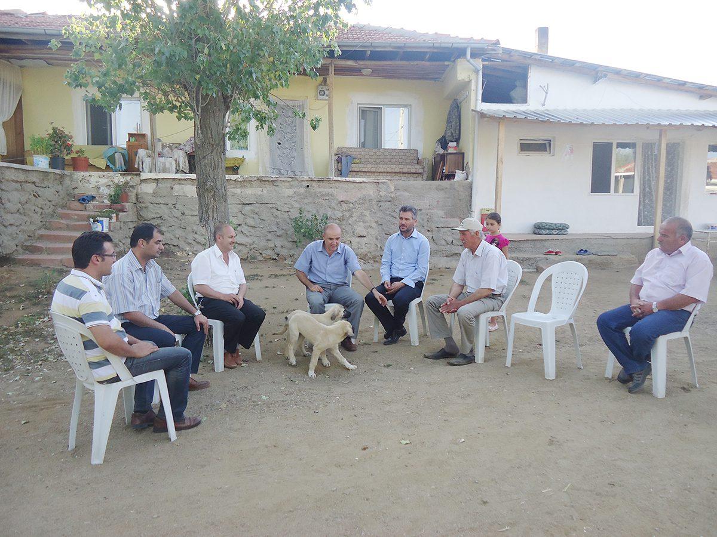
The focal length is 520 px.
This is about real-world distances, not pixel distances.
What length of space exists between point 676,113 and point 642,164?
53.3 inches

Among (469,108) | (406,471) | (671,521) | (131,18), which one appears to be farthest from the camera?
(469,108)

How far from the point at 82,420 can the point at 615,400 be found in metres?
3.96

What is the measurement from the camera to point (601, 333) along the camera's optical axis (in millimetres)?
4422

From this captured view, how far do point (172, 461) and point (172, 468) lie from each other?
0.08m

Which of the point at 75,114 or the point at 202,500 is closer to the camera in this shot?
the point at 202,500

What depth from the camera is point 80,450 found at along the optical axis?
3.29 m

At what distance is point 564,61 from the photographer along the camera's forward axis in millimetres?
11000

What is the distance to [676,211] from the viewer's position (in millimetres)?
12547

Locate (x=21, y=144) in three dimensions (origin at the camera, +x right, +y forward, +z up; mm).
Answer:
(-7394, 11398, 2718)

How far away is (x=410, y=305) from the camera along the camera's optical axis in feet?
18.3

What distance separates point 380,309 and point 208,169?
2416 mm

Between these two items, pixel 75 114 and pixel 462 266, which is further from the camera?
pixel 75 114

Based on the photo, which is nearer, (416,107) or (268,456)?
(268,456)

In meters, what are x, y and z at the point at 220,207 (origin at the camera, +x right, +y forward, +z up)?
(-1.52, 5.72, 0.67)

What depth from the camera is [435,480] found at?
9.45 ft

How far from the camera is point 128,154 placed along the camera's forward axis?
11.0 metres

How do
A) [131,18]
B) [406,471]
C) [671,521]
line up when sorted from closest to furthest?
[671,521]
[406,471]
[131,18]

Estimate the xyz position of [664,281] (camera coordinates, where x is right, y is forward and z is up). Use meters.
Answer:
(2.45, 4.16, -0.11)

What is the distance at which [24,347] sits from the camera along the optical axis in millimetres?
5367

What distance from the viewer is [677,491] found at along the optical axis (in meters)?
2.74

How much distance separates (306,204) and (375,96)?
395 centimetres

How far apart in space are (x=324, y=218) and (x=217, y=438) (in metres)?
6.78
